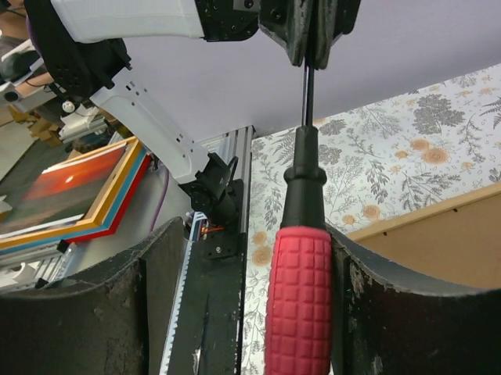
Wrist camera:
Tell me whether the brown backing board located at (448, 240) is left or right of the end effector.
Right.
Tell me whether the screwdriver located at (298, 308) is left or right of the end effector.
Right.
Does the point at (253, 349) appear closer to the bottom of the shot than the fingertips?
Yes.
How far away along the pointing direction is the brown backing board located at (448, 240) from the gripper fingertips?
Roughly 0.130 metres.
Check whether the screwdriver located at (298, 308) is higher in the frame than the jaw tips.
No.
